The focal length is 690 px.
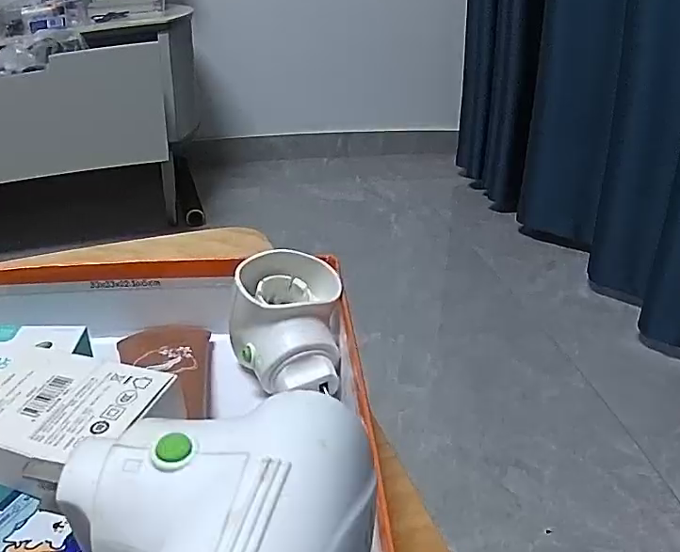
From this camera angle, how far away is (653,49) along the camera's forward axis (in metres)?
1.05

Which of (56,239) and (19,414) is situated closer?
(19,414)

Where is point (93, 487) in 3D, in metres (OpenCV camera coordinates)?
(-0.047, 0.040, 0.126)

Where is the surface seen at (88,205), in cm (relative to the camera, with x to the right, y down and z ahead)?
(-56.2, -17.3, 152.6)

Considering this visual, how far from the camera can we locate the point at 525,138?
150.2cm

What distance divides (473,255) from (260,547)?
51.40 inches

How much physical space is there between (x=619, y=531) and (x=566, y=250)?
765 millimetres

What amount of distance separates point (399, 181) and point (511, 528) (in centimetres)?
107.4

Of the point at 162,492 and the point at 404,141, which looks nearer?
the point at 162,492

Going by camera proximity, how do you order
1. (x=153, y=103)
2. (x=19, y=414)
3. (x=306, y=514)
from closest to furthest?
(x=306, y=514) → (x=19, y=414) → (x=153, y=103)

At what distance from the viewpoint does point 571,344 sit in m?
1.11

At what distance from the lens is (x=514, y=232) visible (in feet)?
4.90

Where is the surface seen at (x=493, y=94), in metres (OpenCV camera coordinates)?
(0.354, -0.420, 1.550)

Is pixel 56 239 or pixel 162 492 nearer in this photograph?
pixel 162 492

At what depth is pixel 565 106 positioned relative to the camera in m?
1.32

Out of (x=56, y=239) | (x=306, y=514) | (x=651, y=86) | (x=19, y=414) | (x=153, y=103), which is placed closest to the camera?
(x=306, y=514)

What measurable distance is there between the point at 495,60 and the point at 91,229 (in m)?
0.96

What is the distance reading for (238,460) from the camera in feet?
0.41

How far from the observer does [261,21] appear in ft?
5.31

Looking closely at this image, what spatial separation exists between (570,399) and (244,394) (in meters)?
0.76

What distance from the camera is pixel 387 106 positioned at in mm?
1793

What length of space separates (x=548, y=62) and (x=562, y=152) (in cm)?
18.3

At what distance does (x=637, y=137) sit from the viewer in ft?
3.71
